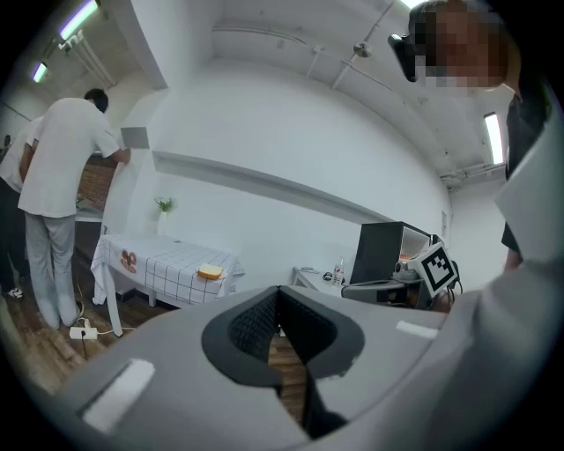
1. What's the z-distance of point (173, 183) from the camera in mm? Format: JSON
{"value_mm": 1028}
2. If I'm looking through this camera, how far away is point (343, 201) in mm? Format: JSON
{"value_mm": 1241}
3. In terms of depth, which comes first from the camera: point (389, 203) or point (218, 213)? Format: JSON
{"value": "point (218, 213)"}
